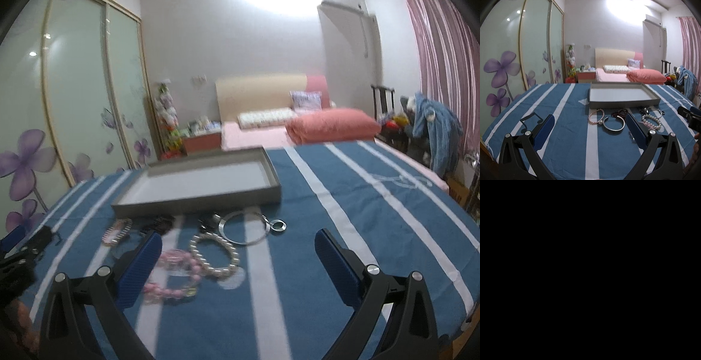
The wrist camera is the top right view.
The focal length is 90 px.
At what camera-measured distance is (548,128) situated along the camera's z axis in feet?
0.275

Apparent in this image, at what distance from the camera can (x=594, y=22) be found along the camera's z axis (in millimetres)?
1813

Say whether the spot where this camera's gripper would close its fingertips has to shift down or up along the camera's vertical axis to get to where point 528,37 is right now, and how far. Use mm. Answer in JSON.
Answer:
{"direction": "up", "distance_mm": 713}

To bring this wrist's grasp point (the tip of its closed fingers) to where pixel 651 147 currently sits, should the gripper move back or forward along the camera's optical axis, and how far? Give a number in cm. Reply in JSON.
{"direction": "back", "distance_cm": 8.9}

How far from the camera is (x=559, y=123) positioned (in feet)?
0.786

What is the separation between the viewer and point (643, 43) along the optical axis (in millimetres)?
1991

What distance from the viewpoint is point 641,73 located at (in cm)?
122.4

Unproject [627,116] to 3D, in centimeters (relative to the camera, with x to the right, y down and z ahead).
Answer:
(4.9, 3.4, 10.0)

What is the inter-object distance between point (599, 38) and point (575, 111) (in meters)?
2.293

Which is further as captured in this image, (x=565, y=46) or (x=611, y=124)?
(x=565, y=46)

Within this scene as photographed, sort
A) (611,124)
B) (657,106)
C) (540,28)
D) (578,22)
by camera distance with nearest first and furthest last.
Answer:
(611,124) < (657,106) < (540,28) < (578,22)

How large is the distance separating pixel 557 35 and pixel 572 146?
2.197m

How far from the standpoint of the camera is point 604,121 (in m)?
0.247

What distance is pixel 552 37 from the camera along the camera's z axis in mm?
1395

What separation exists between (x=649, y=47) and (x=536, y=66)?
3.100 meters

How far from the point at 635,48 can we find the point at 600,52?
1.116 meters

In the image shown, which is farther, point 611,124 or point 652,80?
point 652,80

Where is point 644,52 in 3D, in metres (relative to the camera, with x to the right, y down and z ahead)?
(1.701, -1.180, 2.113)

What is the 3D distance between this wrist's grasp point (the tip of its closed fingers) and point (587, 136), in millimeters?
113

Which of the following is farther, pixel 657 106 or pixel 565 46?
pixel 565 46

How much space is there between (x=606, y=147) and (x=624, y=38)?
8.579 ft

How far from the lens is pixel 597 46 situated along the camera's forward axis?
212.0 cm

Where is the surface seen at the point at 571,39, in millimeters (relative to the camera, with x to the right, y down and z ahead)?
(-523, -1399, 2021)

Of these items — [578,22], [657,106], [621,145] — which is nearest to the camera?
[621,145]

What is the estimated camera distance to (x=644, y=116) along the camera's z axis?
245 mm

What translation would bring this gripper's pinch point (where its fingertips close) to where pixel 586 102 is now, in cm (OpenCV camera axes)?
(-1.6, 1.8, 22.0)

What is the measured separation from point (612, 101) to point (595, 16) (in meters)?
2.550
